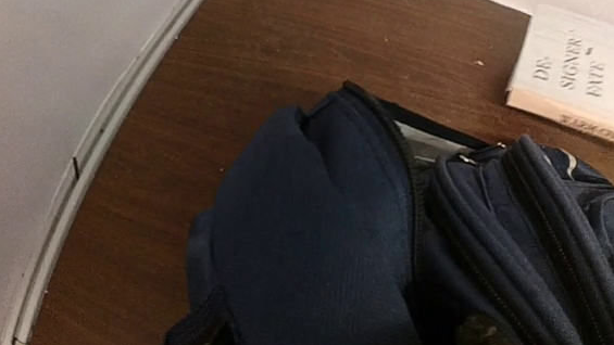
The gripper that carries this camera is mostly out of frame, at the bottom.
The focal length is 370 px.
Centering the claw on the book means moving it 290 mm right and 14 mm up.
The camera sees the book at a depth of 333 mm.
